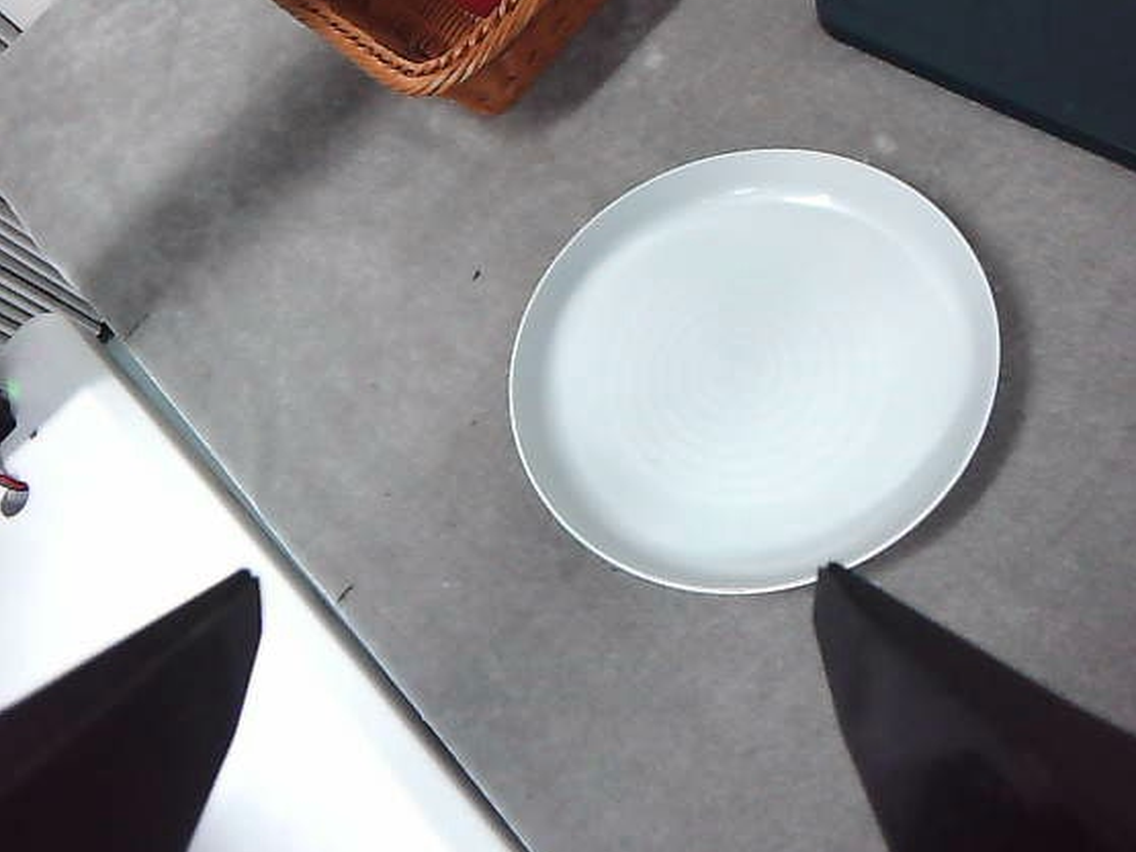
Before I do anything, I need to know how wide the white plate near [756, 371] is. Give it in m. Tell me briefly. It's about 0.184 meters across.
